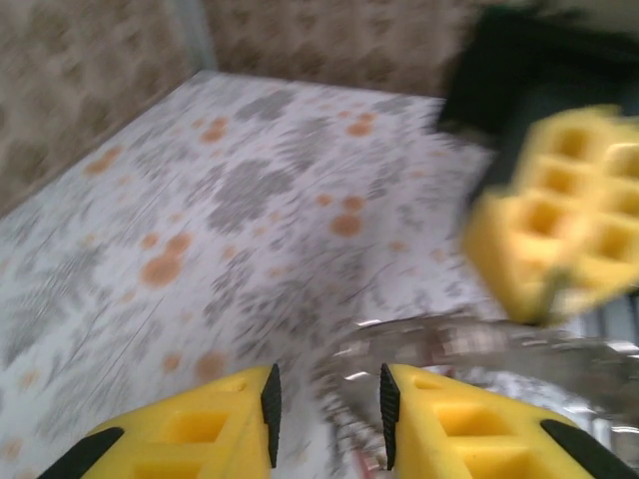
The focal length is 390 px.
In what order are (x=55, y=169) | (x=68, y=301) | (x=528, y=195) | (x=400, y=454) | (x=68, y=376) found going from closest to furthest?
(x=400, y=454), (x=528, y=195), (x=68, y=376), (x=68, y=301), (x=55, y=169)

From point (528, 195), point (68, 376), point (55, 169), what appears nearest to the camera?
point (528, 195)

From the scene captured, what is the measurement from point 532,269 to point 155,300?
389mm

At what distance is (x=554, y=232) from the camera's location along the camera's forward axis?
0.110 m

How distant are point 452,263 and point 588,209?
322mm

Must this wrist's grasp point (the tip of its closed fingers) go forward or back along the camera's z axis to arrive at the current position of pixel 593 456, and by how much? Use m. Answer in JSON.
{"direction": "back", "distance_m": 0.039}

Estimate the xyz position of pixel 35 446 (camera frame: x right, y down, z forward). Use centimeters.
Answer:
(-23.6, 16.9, 31.6)

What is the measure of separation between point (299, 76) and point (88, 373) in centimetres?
66.8

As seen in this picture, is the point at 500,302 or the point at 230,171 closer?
the point at 500,302

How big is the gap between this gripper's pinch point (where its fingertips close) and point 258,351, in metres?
0.284

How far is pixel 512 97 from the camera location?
139 mm

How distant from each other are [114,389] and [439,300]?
31.5cm

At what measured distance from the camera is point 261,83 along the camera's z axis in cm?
76.1

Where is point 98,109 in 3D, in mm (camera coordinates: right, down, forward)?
(-388, -226, 666)

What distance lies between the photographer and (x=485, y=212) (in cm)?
11.3

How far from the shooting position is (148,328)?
0.387 m

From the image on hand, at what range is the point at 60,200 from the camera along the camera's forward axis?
21.34 inches

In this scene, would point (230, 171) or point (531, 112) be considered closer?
point (531, 112)

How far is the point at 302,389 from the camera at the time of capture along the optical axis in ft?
1.100

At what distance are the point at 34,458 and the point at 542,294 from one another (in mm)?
390

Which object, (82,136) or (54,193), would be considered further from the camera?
(82,136)

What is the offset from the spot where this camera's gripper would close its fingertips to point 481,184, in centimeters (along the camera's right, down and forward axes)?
(5.0, -5.2, 3.2)

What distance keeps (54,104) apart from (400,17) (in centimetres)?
57.6

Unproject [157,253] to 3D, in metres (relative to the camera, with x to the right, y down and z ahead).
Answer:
(-0.196, 0.016, 0.459)

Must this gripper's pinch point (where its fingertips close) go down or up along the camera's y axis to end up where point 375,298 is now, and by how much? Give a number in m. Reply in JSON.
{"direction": "down", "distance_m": 0.025}

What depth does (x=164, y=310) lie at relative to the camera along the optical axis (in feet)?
1.314

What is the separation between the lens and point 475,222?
119mm
